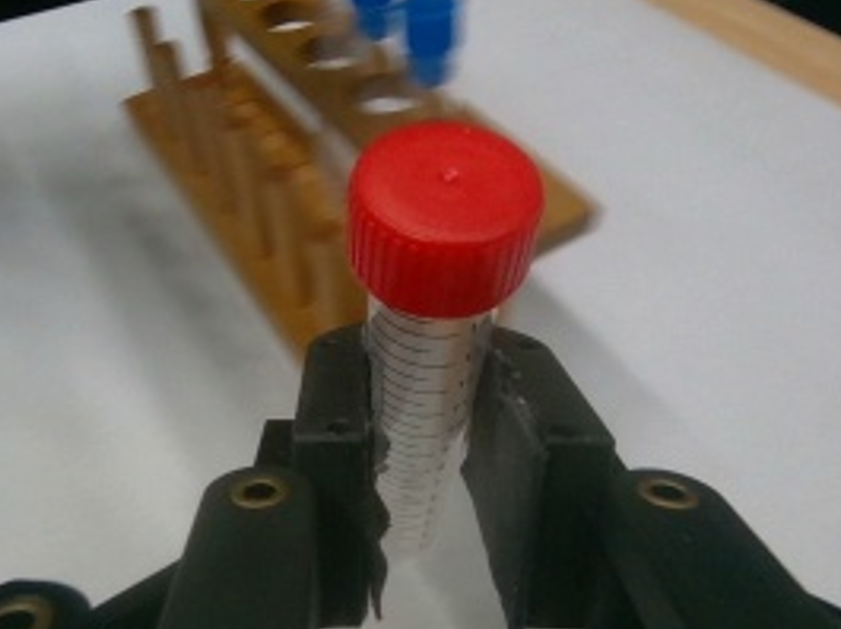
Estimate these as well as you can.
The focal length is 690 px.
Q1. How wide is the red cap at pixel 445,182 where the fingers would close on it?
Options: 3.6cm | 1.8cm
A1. 1.8cm

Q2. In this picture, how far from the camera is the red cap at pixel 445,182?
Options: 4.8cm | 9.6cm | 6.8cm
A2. 6.8cm

